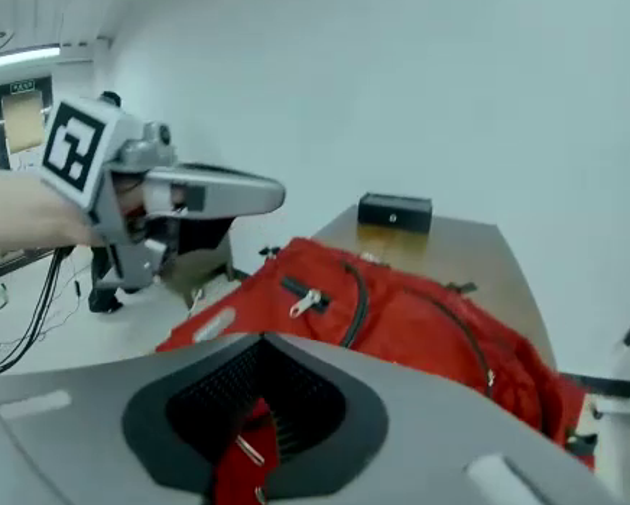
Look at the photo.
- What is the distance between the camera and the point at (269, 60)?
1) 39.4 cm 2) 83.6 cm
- 2) 83.6 cm
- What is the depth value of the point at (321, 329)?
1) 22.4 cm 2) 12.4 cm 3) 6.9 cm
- 1) 22.4 cm
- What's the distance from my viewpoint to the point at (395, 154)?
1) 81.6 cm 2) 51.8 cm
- 1) 81.6 cm
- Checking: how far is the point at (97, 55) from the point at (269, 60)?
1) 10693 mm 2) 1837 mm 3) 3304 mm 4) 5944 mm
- 3) 3304 mm
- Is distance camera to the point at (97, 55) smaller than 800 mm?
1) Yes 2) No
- 2) No
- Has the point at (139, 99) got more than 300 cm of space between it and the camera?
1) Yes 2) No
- 2) No
